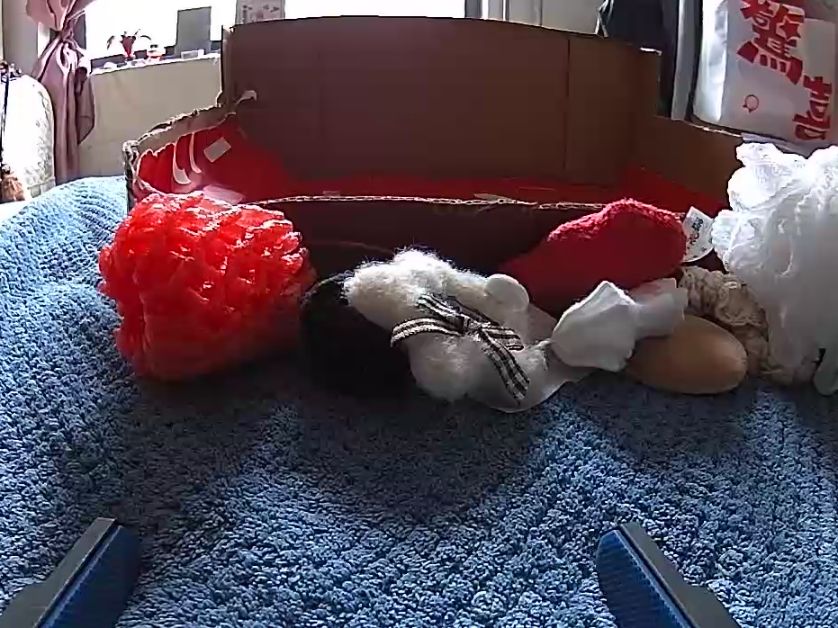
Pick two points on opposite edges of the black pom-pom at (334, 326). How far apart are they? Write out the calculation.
True span ≈ 3.4 cm
Endpoints: (310, 289), (378, 394)
Span in pixels = √((378 - 310)² + (394 - 289)²) = 125 px
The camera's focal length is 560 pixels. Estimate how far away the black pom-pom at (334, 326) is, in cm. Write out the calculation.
Distance from the camera = focal length · true span / span in pixels = 560 · 3.4 / 125 = 15.2 cm
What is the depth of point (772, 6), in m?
0.734
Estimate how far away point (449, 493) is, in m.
0.121
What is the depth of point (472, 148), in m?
0.436
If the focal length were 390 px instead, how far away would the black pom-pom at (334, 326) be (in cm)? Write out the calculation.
Distance from the camera = focal length · true span / span in pixels = 390 · 3.4 / 125 = 10.6 cm
